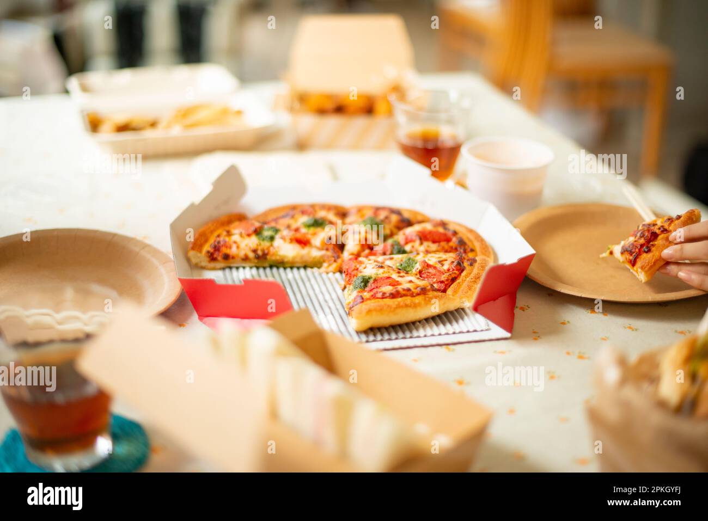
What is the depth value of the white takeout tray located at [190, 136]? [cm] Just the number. 103.6
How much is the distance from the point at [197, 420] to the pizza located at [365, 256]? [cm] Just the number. 28.9
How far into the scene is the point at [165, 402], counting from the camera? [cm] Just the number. 57.1
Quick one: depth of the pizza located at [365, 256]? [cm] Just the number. 82.4
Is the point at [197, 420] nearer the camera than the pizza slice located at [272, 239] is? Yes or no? yes
